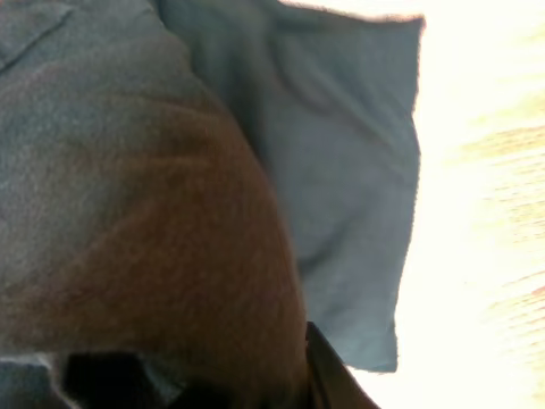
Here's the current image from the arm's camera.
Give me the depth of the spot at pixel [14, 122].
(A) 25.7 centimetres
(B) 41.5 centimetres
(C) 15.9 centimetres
C
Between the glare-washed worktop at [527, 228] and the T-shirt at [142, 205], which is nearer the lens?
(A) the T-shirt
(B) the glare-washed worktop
A
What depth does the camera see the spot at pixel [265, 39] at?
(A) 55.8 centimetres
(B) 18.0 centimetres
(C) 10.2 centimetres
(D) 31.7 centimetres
B
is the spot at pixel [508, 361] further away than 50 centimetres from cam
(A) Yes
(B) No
B
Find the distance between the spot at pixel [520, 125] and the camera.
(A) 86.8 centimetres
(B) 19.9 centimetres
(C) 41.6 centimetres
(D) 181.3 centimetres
B
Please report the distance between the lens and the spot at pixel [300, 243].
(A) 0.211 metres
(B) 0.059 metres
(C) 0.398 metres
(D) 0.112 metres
A
